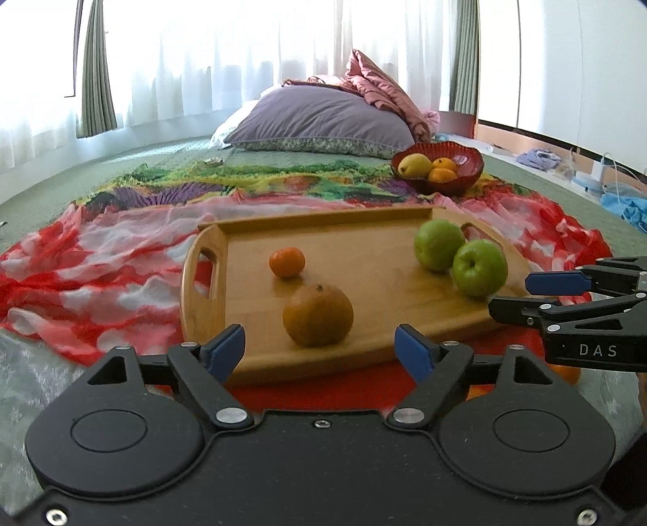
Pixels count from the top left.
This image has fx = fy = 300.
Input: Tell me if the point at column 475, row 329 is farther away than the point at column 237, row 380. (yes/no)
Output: Yes.
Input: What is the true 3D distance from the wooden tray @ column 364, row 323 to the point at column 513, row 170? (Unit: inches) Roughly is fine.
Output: 37
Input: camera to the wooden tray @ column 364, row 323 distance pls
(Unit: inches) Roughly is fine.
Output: 10
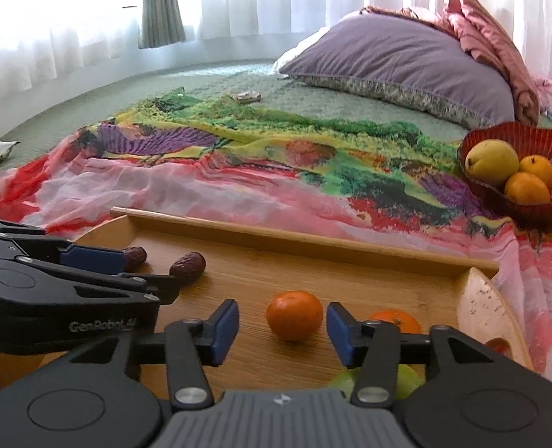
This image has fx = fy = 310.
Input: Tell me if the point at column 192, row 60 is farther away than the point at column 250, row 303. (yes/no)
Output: Yes.
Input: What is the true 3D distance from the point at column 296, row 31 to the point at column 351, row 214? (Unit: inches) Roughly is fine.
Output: 54
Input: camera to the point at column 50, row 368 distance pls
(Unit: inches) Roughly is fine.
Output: 2
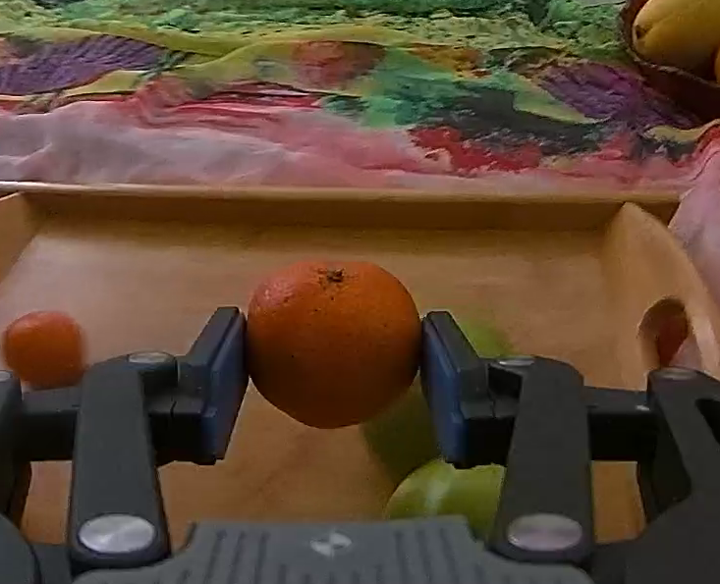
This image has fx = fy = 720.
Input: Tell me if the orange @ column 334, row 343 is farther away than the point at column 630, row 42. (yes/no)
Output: No.
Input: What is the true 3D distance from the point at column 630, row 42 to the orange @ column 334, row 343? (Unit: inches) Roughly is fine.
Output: 17
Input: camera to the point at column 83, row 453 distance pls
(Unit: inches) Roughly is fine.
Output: 3
